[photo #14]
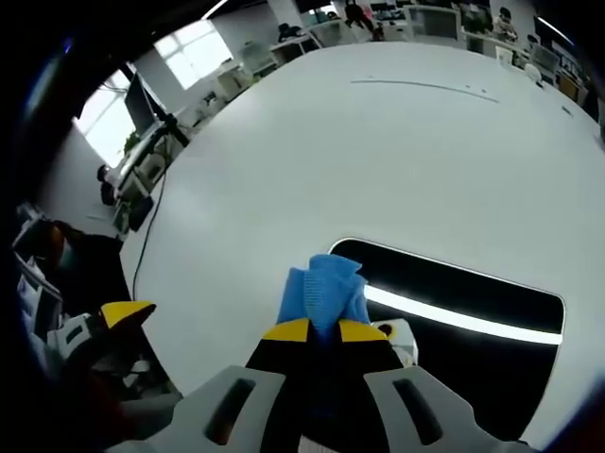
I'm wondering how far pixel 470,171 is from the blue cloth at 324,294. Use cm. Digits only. 18.6
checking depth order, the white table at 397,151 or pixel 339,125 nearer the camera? white table at 397,151
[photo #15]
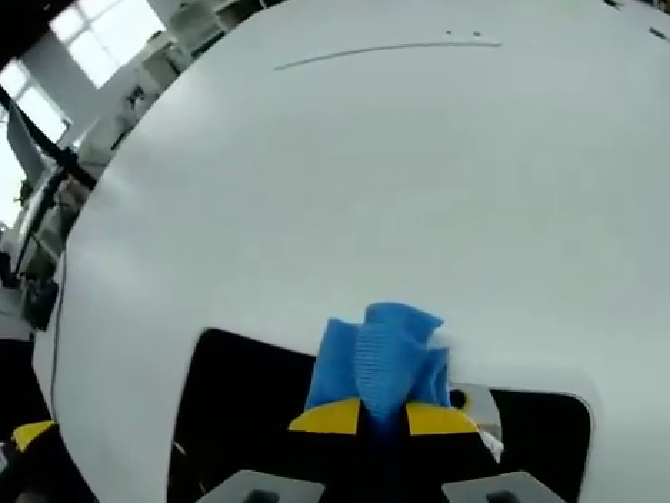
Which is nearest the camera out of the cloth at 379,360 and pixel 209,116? cloth at 379,360
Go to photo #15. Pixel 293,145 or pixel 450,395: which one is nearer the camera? pixel 450,395
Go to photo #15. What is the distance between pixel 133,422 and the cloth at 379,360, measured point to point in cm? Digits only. 22.6
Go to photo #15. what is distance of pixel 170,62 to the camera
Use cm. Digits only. 326.7
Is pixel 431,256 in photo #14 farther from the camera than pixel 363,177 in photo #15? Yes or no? no
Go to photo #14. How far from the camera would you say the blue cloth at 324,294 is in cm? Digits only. 10.7
